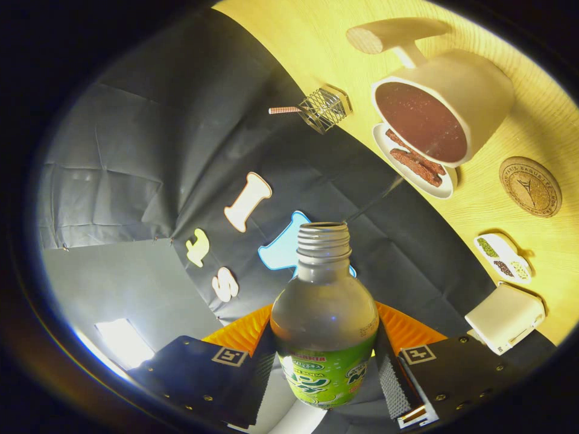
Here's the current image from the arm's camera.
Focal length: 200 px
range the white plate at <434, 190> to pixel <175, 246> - 1508 mm.
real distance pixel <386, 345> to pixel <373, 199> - 583 mm.
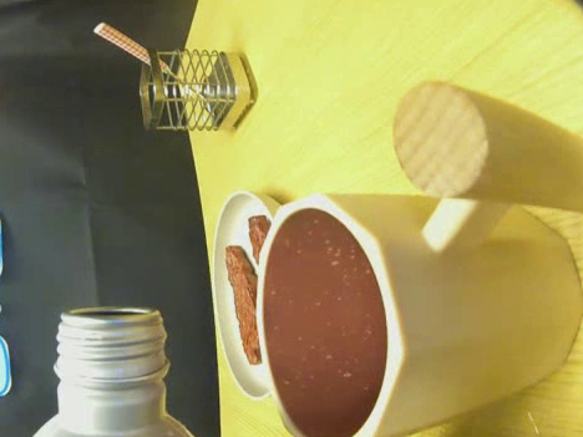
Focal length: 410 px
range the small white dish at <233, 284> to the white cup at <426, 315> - 336 mm.
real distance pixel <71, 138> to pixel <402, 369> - 716 mm.
